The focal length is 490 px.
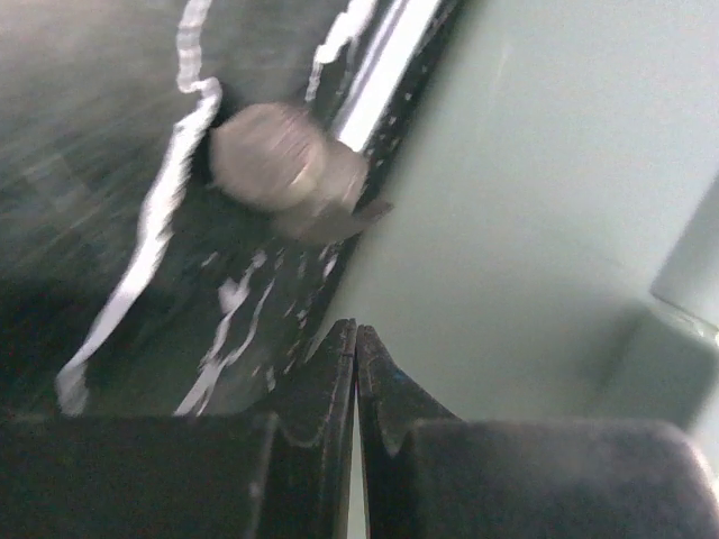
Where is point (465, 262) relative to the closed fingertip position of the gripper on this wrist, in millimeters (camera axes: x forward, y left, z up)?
(23, -39, 22)

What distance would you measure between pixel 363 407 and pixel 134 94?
5.9 cm

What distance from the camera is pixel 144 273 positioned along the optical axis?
83 millimetres

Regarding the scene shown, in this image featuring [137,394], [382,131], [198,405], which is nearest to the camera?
[137,394]

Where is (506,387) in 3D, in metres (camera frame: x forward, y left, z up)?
(0.172, -0.052, -0.042)

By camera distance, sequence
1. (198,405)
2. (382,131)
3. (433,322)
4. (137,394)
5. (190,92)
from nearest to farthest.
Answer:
(190,92) → (137,394) → (198,405) → (382,131) → (433,322)

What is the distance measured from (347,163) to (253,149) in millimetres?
26

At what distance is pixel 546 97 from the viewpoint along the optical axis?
0.157 m

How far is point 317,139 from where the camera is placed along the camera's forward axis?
80mm

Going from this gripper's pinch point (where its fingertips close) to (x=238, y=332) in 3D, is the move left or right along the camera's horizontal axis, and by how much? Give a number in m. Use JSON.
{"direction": "left", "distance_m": 0.030}

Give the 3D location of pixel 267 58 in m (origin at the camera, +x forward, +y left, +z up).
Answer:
(0.086, 0.016, 0.037)

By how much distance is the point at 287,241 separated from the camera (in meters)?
0.129

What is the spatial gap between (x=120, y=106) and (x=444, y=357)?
0.141 m

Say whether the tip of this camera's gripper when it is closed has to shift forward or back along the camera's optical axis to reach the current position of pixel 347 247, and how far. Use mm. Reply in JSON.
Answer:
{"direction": "forward", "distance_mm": 27}

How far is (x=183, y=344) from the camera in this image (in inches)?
4.12

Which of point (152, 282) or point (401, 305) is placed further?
point (401, 305)

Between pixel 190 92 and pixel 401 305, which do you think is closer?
pixel 190 92

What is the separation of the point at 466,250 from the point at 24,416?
136mm

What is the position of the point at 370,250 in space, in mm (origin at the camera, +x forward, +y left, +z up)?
(180, -4, 7)

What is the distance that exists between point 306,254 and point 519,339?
0.082 m

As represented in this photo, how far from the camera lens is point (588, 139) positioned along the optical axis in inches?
6.10

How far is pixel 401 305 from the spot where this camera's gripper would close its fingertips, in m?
0.035

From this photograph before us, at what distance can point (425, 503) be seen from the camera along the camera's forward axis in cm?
3.0

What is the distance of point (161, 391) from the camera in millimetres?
105

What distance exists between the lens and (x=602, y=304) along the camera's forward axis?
0.526ft

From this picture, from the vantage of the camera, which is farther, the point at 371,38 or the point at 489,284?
the point at 489,284

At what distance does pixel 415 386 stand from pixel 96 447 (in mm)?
67
